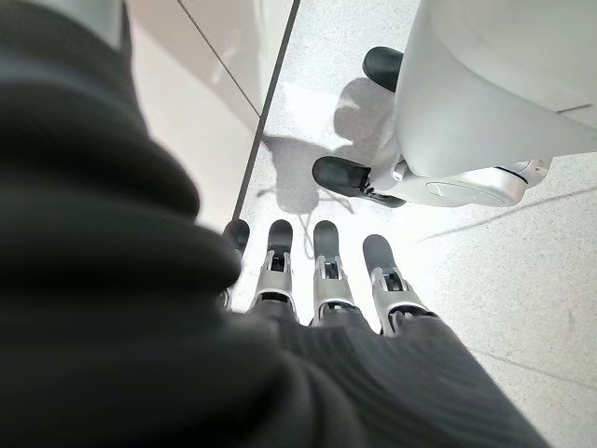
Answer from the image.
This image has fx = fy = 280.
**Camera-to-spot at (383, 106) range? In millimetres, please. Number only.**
525

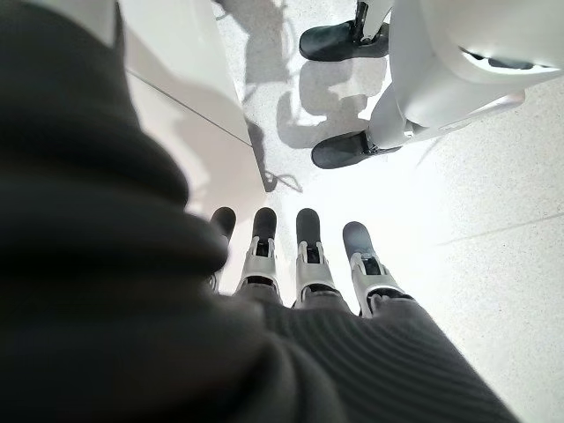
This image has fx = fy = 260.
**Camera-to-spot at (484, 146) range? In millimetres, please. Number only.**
503

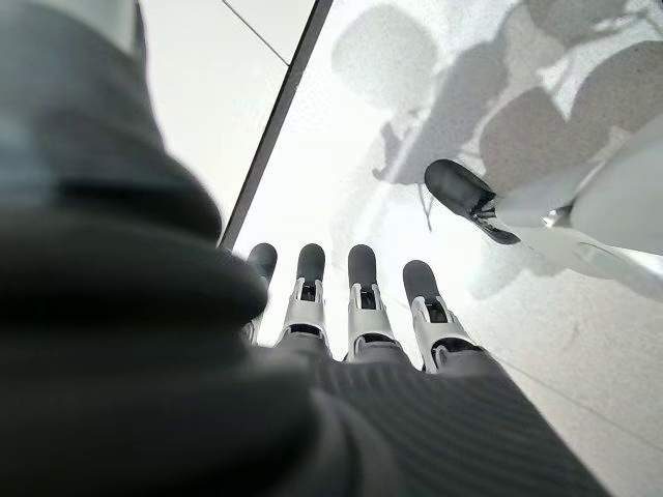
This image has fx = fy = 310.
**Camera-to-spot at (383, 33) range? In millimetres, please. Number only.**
524

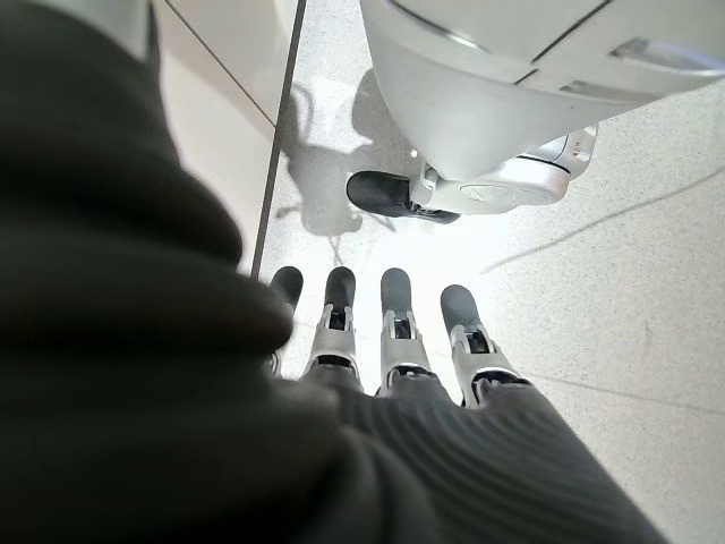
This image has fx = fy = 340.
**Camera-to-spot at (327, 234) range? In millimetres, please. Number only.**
545

